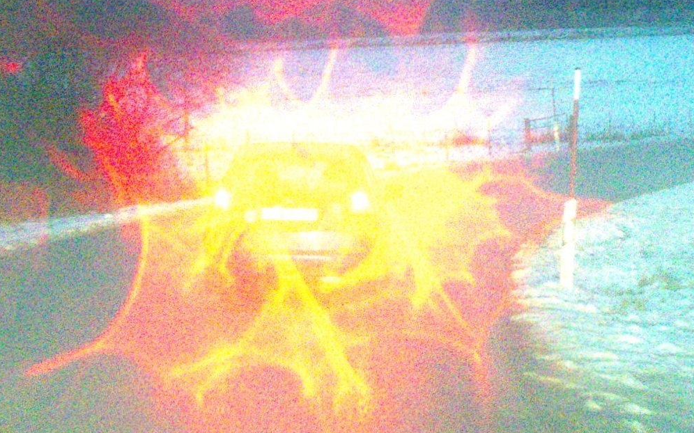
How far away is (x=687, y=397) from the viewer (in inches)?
599

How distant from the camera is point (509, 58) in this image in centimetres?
2415

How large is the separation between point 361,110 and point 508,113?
292cm

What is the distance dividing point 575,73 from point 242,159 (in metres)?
4.20

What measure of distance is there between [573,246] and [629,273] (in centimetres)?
390

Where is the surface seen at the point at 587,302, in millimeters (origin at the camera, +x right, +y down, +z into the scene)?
(2368, 842, 23695)

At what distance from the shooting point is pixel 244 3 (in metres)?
50.3

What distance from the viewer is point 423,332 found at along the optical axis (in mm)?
19103

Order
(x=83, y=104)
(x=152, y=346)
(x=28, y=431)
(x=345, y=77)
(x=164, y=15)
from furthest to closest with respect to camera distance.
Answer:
(x=164, y=15) → (x=83, y=104) → (x=345, y=77) → (x=152, y=346) → (x=28, y=431)

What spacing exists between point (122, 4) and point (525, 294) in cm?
2881

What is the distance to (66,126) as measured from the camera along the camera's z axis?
42814mm

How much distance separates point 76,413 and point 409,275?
27.2 feet

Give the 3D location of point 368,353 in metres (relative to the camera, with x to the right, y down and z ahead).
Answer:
(0.16, 0.99, 17.51)

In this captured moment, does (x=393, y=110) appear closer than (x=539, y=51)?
Yes

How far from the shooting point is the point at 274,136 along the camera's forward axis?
21.7 metres

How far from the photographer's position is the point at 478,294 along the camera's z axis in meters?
24.0

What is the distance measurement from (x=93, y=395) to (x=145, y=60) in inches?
1396

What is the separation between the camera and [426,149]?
21.6m

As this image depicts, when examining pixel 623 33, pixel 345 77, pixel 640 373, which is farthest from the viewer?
pixel 623 33

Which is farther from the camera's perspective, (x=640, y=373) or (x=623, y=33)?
(x=623, y=33)

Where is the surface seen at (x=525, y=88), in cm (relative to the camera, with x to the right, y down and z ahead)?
(180, -128, 2409)

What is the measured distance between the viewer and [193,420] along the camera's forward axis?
13374mm

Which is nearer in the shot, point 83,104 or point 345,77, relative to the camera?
point 345,77
